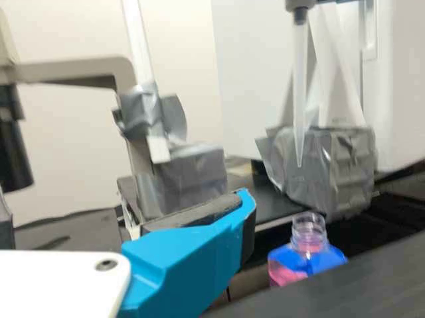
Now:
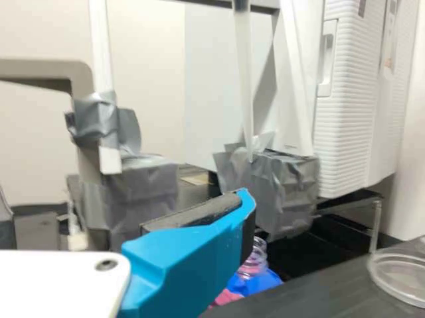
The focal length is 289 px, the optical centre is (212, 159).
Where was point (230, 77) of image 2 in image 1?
[264, 59]
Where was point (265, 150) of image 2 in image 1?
[311, 127]
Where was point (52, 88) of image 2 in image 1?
[98, 87]
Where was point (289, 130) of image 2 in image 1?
[336, 102]
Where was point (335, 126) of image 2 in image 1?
[386, 90]
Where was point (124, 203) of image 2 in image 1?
[176, 191]
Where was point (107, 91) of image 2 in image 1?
[149, 81]
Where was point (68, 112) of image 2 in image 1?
[114, 109]
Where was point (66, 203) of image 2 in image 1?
[119, 205]
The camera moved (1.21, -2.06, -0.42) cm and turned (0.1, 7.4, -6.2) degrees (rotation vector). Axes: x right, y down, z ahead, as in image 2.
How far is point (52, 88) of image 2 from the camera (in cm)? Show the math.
Match in image 1: (98, 87)
Lens distortion: small
Corrected for the turn = (98, 87) rotated by (-0.1, -7.4, 6.2) degrees = (62, 68)
Parallax in y = 68 - 88 = -20 px
Pixels from centre = 68 - 159 = -91 px
Depth = (focal length * move down - pixels from centre * move ahead) / parallax = (289 * (-2.06) - (-91) * (-0.42)) / (-20) = (-595.34 - 38.22) / (-20) = -633.56 / (-20) = 31.7 cm
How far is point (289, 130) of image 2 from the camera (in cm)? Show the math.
Match in image 1: (336, 102)
Lens distortion: small
Corrected for the turn = (336, 102) rotated by (-0.1, -7.4, 6.2) degrees = (299, 116)
Parallax in y = 116 - 130 = -14 px
Pixels from centre = 116 - 159 = -43 px
Depth = (focal length * move down - pixels from centre * move ahead) / parallax = (289 * (-2.06) - (-43) * (-0.42)) / (-14) = (-595.34 - 18.06) / (-14) = -613.4 / (-14) = 43.8 cm
